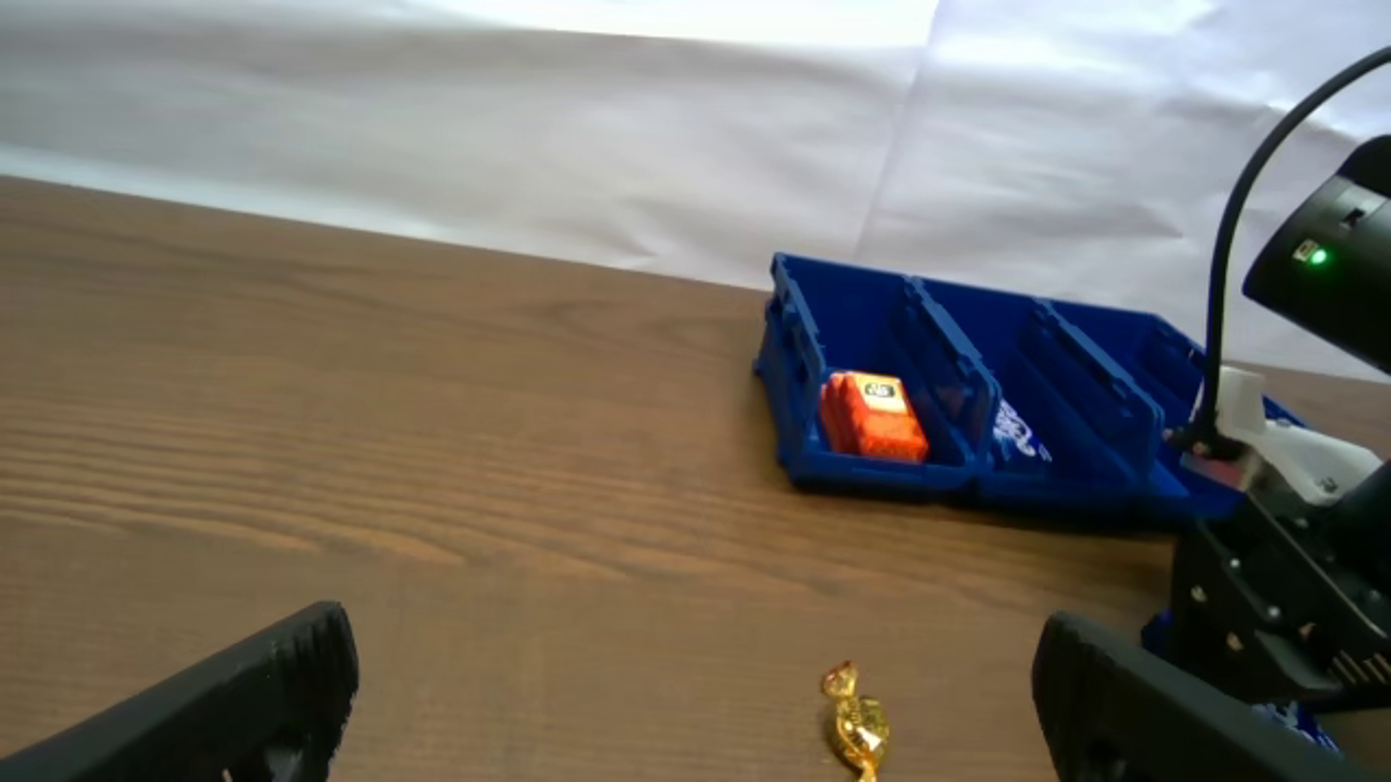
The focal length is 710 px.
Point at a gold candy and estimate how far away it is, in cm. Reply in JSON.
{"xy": [857, 715], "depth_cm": 27.2}
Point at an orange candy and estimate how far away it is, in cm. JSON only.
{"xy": [866, 413], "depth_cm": 39.3}
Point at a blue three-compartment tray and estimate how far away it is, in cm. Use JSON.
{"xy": [1094, 368], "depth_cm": 42.7}
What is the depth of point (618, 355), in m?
0.492
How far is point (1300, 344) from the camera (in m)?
0.675
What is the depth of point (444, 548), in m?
0.320
